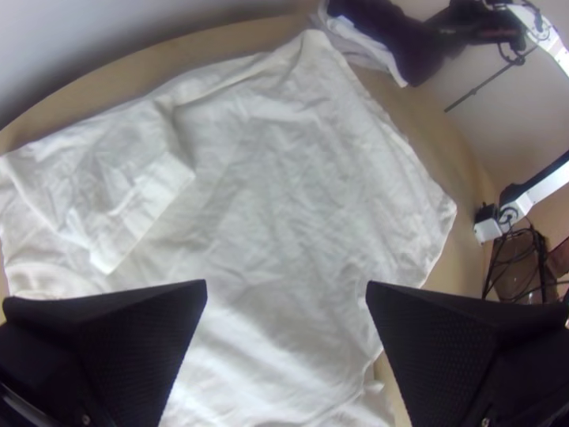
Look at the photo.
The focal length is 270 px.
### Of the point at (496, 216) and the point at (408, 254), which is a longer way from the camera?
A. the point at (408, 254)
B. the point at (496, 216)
B

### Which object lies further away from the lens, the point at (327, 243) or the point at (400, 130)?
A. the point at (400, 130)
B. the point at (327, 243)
A

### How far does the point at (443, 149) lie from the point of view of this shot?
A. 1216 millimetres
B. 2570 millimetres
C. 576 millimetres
C

